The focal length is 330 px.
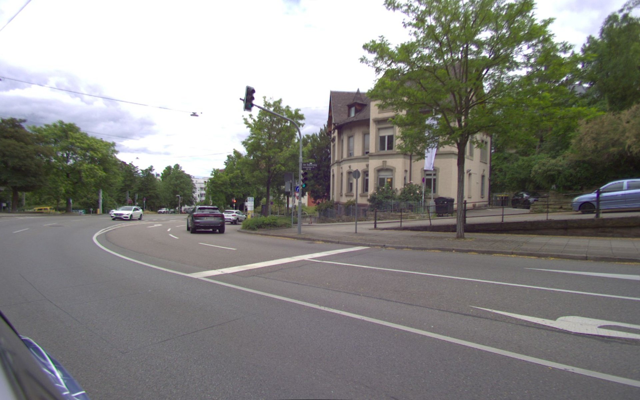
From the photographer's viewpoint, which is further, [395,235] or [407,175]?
[407,175]

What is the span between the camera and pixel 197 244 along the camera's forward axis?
14041 mm

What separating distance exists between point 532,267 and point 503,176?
128 ft

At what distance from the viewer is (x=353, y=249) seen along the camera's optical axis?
11.6m

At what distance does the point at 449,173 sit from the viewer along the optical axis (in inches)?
1062

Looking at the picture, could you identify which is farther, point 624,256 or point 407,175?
point 407,175

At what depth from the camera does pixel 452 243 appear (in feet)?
36.0

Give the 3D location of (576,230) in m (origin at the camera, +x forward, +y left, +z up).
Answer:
(11.66, -9.16, -1.07)

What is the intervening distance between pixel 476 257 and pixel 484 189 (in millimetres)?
30218

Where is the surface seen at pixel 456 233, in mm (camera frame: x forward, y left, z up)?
(13977, -5949, -1400)

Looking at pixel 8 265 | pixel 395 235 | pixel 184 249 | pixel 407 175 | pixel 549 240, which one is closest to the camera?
pixel 8 265

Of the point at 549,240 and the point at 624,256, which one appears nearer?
the point at 624,256

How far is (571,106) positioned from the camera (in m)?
10.3

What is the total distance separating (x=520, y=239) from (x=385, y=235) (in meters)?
5.02

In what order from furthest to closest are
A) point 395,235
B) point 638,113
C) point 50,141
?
point 50,141, point 638,113, point 395,235

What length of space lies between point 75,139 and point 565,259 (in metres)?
52.5

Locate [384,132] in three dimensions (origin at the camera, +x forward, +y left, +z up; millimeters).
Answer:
(29029, -6101, 5669)

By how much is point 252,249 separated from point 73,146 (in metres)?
45.5

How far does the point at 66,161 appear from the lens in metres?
42.9

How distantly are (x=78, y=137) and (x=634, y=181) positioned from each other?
54.1 metres

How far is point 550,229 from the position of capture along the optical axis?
12102 millimetres

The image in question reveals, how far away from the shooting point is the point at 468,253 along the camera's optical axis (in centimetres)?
971

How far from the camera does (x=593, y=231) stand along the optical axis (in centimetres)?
1133
